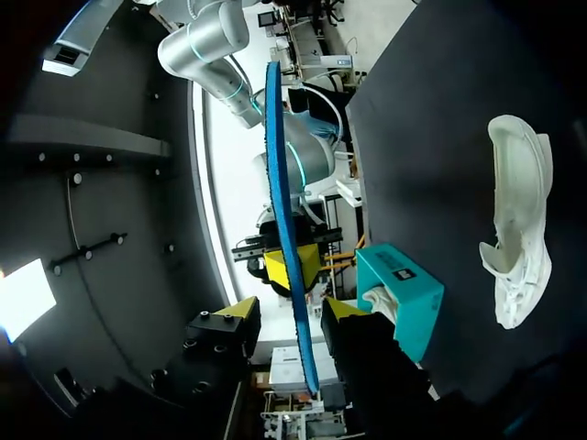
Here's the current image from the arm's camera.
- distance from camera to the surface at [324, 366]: 2.38 m
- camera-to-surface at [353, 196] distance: 2.36 m
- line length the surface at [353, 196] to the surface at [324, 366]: 2.55 m
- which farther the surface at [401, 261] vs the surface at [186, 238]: the surface at [186, 238]
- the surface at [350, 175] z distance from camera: 3.00 m
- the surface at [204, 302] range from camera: 3.13 m
